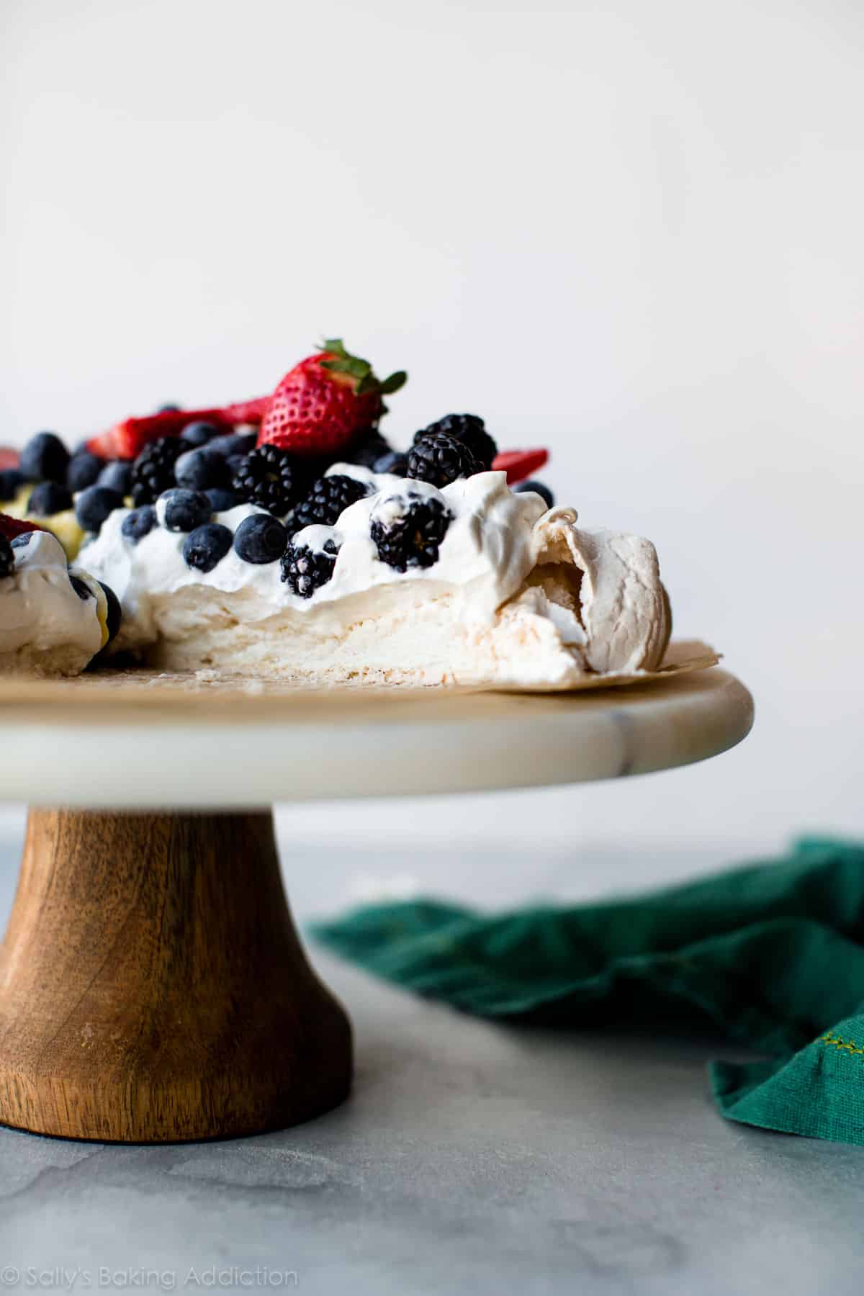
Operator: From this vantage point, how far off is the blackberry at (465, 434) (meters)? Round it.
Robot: 0.70
